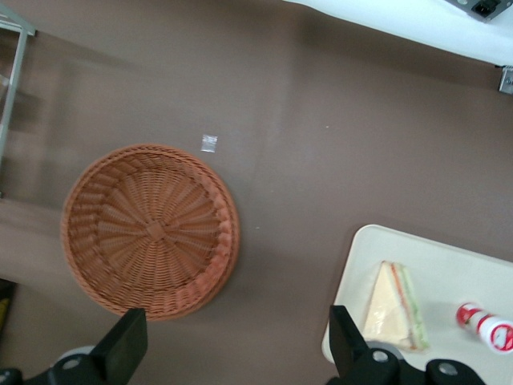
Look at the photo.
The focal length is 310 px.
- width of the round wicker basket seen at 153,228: 0.295 m
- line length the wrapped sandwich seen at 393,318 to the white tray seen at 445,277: 0.121 m
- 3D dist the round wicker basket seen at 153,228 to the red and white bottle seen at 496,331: 0.588 m
